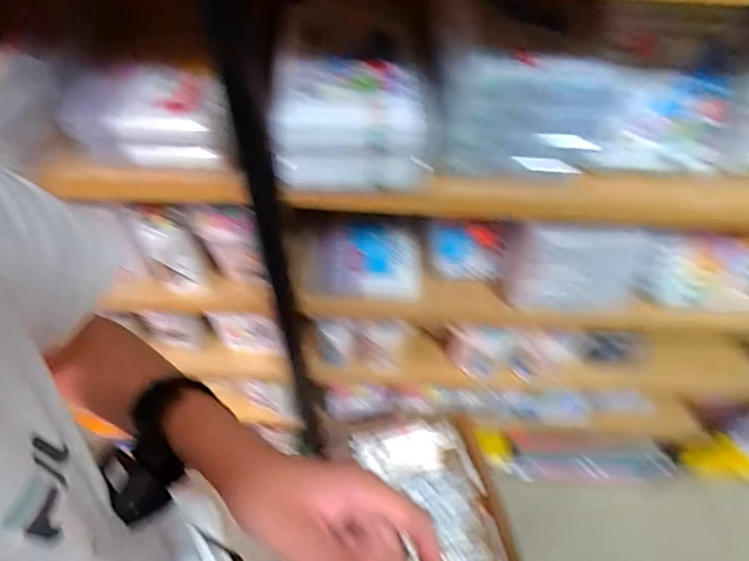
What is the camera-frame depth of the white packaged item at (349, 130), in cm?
49.6
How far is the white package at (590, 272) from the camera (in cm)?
65.4
